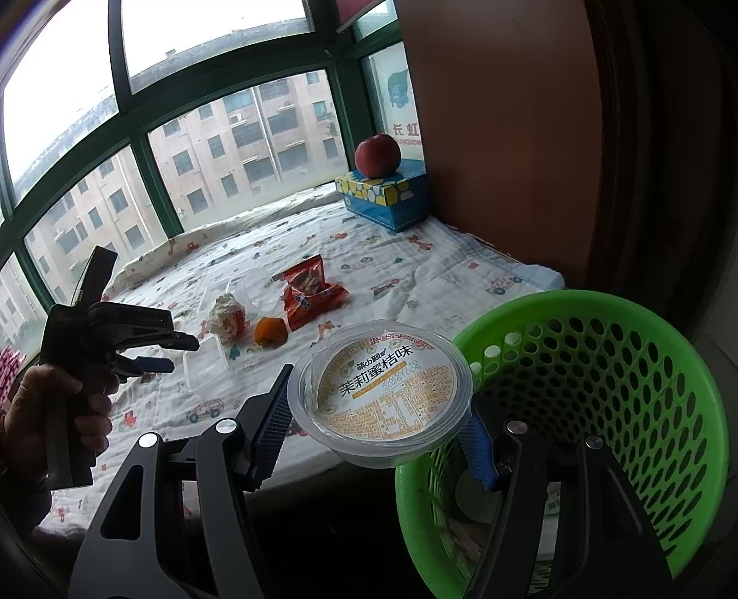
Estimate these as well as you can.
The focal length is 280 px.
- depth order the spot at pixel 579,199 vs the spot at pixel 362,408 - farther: The spot at pixel 579,199
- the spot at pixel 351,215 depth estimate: 61.9 cm
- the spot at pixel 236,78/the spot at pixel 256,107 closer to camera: The spot at pixel 236,78
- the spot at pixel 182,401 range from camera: 27.8 cm
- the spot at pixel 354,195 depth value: 54.5 cm
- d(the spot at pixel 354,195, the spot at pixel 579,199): 42.1 cm
